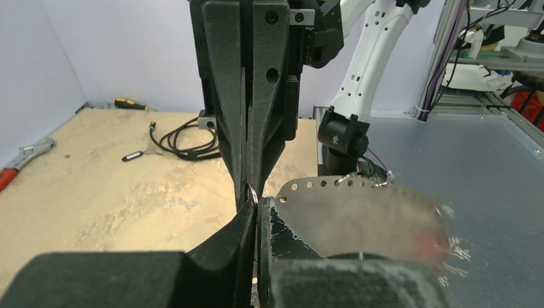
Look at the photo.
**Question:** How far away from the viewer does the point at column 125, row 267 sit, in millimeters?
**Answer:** Roughly 33mm.

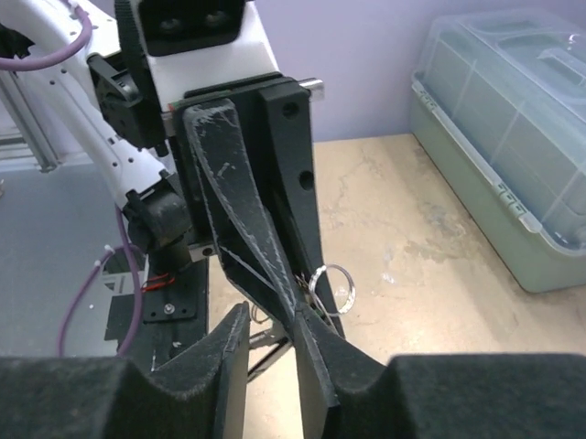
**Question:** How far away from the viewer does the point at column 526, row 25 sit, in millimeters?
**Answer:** Roughly 609mm.

